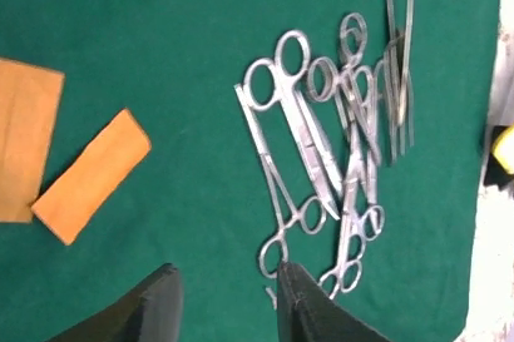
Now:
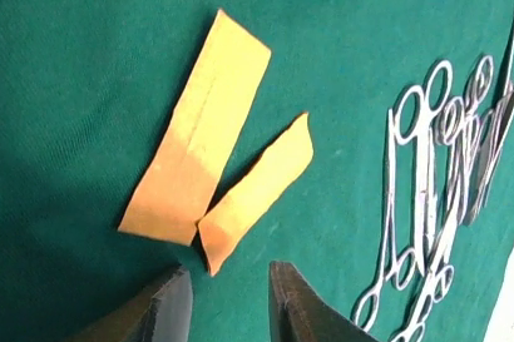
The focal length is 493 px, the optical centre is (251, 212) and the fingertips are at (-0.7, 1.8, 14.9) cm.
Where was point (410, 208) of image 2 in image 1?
[299, 162]
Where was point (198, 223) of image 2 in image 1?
[32, 205]
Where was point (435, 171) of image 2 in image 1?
[318, 125]
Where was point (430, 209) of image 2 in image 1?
[326, 160]
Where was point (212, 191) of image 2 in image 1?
[39, 181]
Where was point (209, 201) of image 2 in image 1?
[38, 188]
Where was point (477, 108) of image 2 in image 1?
[359, 61]
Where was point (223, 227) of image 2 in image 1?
[65, 206]
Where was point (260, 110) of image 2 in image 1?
[70, 117]
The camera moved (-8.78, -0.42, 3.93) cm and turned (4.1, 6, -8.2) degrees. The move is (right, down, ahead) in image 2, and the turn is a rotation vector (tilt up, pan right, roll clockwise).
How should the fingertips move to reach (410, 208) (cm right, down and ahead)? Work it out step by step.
Match in image 1: (299, 162)
Lens distortion: small
Without the rotation = (299, 162) rotated by (-4.1, -6, 8.2) degrees = (251, 201)
Disparity in x = 251 - 410 = -159 px
Pixels from centre = 251 - 251 = 0 px
Depth = (focal length × move right - pixels from centre × move ahead) / disparity = (493 × (-8.78) - 0 × 3.93) / (-159) = (-4328.54 - 0) / (-159) = -4328.54 / (-159) = 27.2 cm
Right of the camera = (x - centre x) × depth / focal length = (410 - 251) × 27.2 / 493 = 8.8 cm
Down from the camera = (y - centre y) × depth / focal length = (208 - 212) × 27.2 / 493 = -0.2 cm
Offset = (right, down, depth) - fingertips = (8.8, -0.2, 27.2) - (-0.7, 1.8, 14.9) = (9.5, -2.0, 12.3) cm
Would the fingertips close on that exact spot? no
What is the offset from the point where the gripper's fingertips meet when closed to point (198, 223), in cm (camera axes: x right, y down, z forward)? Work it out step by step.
Match in image 1: (32, 205)
Lens distortion: small
Without the rotation = (32, 205) rotated by (-4.1, -6, 8.2) degrees = (-32, 204)
Disparity in x = -32 - 198 = -230 px
Pixels from centre = -32 - 251 = -283 px
Depth = (focal length × move right - pixels from centre × move ahead) / disparity = (493 × (-8.78) - (-283) × 3.93) / (-230) = (-4328.54 - (-1112.19)) / (-230) = -3216.35 / (-230) = 14.0 cm
Right of the camera = (x - centre x) × depth / focal length = (198 - 251) × 14.0 / 493 = -1.5 cm
Down from the camera = (y - centre y) × depth / focal length = (223 - 212) × 14.0 / 493 = 0.3 cm
Offset = (right, down, depth) - fingertips = (-1.5, 0.3, 14.0) - (-0.7, 1.8, 14.9) = (-0.8, -1.5, -0.9) cm
Would the fingertips close on that exact spot? maybe
